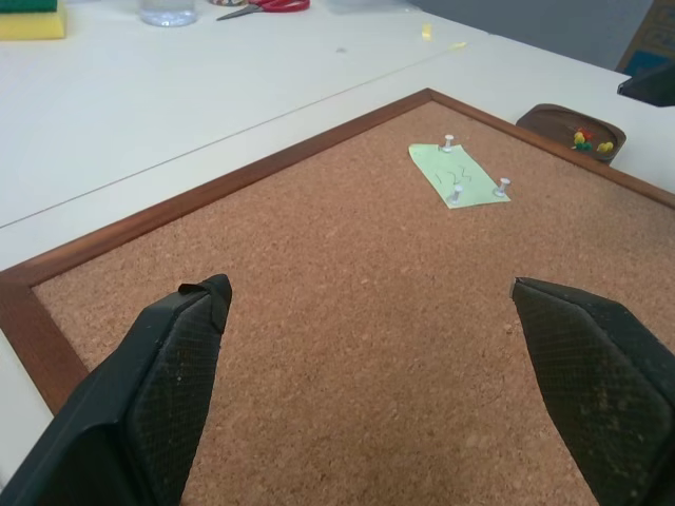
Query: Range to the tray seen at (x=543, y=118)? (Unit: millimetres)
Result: 402 mm
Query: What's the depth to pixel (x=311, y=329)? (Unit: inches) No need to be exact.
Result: 8 in
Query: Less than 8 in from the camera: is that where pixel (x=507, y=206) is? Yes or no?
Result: no
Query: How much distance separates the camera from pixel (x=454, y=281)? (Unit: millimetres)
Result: 231 mm
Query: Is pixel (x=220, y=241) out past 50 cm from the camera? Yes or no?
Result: no
